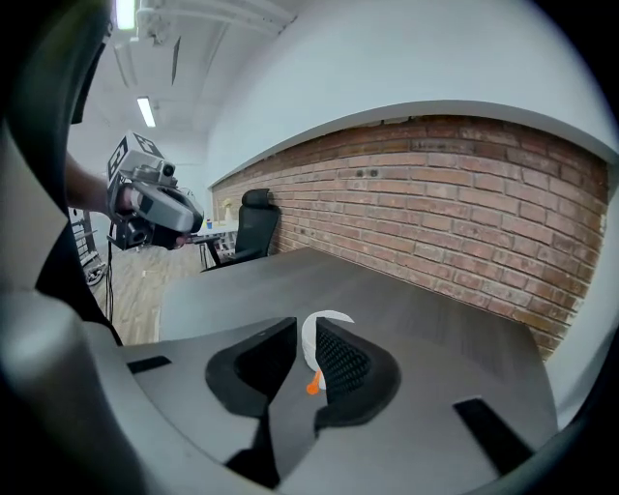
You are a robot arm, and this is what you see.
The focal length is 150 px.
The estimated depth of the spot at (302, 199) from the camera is 95.5 centimeters.
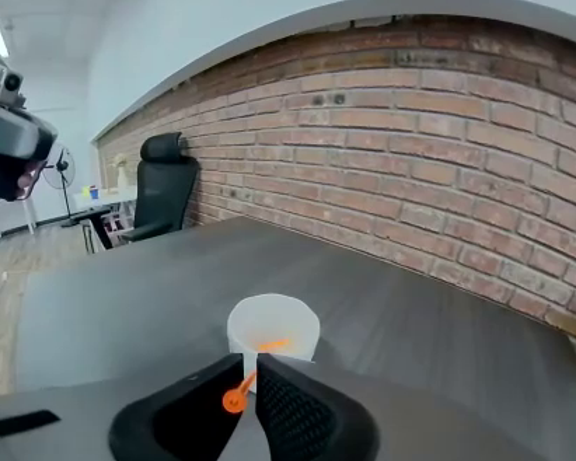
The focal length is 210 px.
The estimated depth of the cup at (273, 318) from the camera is 24.8 centimeters.
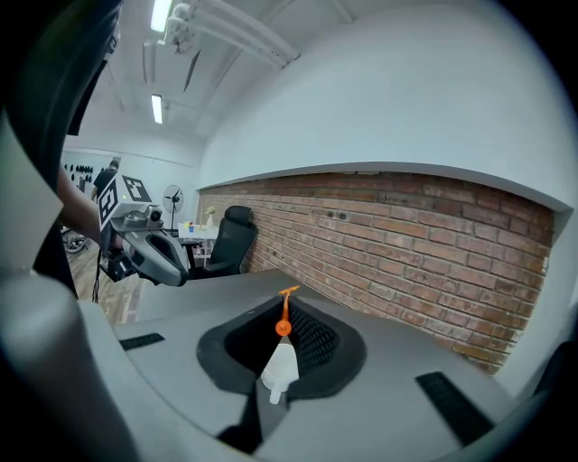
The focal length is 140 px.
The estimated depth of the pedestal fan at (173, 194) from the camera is 323.4 centimeters.
